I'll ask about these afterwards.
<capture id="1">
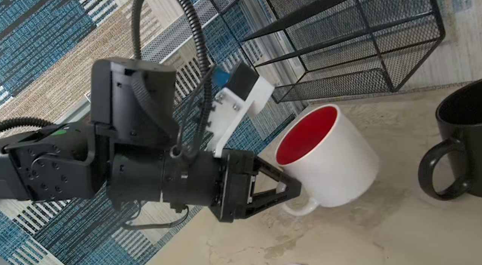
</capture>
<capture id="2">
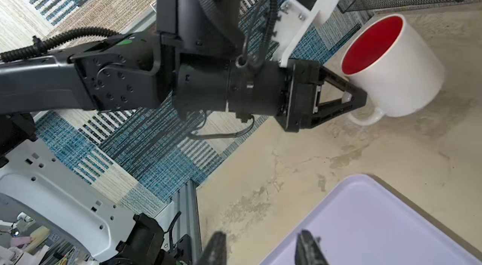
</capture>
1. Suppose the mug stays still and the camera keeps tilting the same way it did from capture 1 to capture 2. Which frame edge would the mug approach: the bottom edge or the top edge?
the top edge
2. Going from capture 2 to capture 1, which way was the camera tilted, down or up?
up
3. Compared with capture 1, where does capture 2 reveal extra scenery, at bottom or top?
bottom
